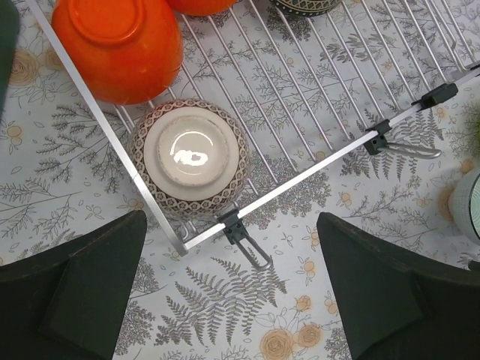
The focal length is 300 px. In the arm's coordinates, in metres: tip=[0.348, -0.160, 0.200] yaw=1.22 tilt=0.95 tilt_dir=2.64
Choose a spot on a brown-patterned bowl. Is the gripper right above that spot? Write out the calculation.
Brown-patterned bowl: pixel (187, 149)
Going straight down, the gripper lands at: (208, 211)
Error right in the image ≈ -0.019 m
Error up in the image ≈ 0.046 m
Image right, in the arm's axes = (cos(yaw), sin(yaw)) = (cos(1.22), sin(1.22)) = (0.344, 0.939)
Image up, in the arm's axes = (-sin(yaw), cos(yaw)) = (-0.939, 0.344)
Move = error right * image right + error up * image up = -0.019 * (0.344, 0.939) + 0.046 * (-0.939, 0.344) = (-0.050, -0.002) m
New position = tip + move = (0.348, -0.160) + (-0.050, -0.002) = (0.298, -0.162) m
Length of the move = sqrt((-0.050)^2 + (-0.002)^2) = 0.050 m
Lined up (within 0.02 m)? 0.050 >= 0.02, so no
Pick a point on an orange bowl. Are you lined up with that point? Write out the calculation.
Orange bowl: pixel (124, 45)
Going straight down, the gripper lands at: (208, 211)
Error right in the image ≈ -0.068 m
Error up in the image ≈ 0.125 m
Image right, in the arm's axes = (cos(yaw), sin(yaw)) = (cos(1.22), sin(1.22)) = (0.344, 0.939)
Image up, in the arm's axes = (-sin(yaw), cos(yaw)) = (-0.939, 0.344)
Move = error right * image right + error up * image up = -0.068 * (0.344, 0.939) + 0.125 * (-0.939, 0.344) = (-0.141, -0.021) m
New position = tip + move = (0.348, -0.160) + (-0.141, -0.021) = (0.207, -0.181) m
Length of the move = sqrt((-0.141)^2 + (-0.021)^2) = 0.143 m
Lined up (within 0.02 m)? 0.143 >= 0.02, so no
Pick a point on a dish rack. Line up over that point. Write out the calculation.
Dish rack: pixel (430, 91)
Going straight down, the gripper lands at: (208, 211)
Error right in the image ≈ 0.221 m
Error up in the image ≈ 0.119 m
Image right, in the arm's axes = (cos(yaw), sin(yaw)) = (cos(1.22), sin(1.22)) = (0.344, 0.939)
Image up, in the arm's axes = (-sin(yaw), cos(yaw)) = (-0.939, 0.344)
Move = error right * image right + error up * image up = 0.221 * (0.344, 0.939) + 0.119 * (-0.939, 0.344) = (-0.036, 0.248) m
New position = tip + move = (0.348, -0.160) + (-0.036, 0.248) = (0.312, 0.088) m
Length of the move = sqrt((-0.036)^2 + 0.248^2) = 0.251 m
Lined up before moving (within 0.02 m)? 0.251 >= 0.02, so no
